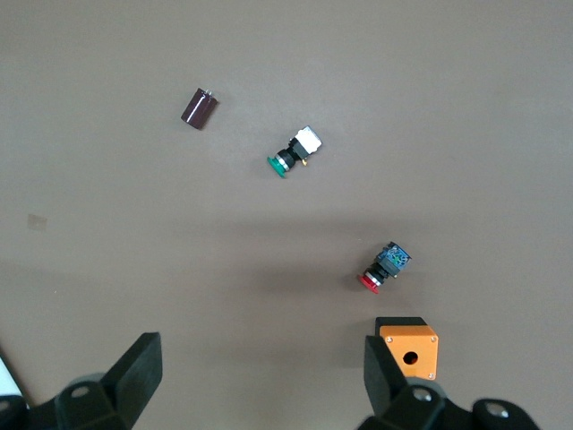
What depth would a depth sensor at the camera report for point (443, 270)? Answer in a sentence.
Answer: From the lens, point (443, 270) is about 54.4 cm away.
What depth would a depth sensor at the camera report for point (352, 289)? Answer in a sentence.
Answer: From the lens, point (352, 289) is about 55.2 cm away.
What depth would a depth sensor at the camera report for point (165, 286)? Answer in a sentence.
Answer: From the lens, point (165, 286) is about 55.8 cm away.
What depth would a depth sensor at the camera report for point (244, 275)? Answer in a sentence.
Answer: From the lens, point (244, 275) is about 55.2 cm away.
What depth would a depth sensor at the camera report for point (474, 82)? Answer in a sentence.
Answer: From the lens, point (474, 82) is about 49.9 cm away.
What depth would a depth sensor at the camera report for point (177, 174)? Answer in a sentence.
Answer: From the lens, point (177, 174) is about 52.9 cm away.
